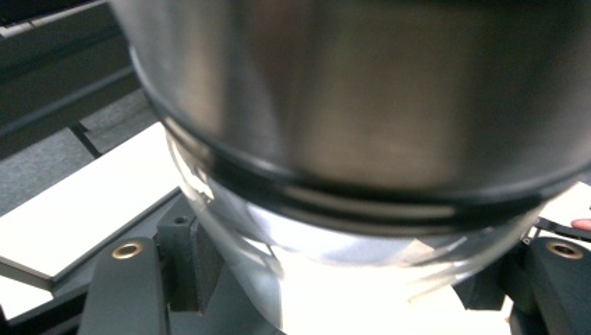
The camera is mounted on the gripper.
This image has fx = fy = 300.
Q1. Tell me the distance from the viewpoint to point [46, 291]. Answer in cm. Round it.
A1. 29

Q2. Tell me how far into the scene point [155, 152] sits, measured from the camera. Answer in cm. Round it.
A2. 40

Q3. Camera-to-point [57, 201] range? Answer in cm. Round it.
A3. 35

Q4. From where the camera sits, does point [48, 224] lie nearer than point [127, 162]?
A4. Yes

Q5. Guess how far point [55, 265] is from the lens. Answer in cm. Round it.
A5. 31

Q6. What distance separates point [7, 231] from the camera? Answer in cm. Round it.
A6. 32

